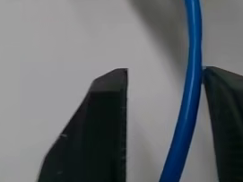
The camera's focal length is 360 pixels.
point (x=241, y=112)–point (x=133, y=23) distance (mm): 119
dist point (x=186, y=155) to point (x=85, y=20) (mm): 109
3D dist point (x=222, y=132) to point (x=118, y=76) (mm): 29
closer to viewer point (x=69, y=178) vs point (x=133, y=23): point (x=69, y=178)
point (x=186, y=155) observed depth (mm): 94
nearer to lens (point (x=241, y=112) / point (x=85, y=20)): point (x=241, y=112)
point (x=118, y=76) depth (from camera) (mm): 91
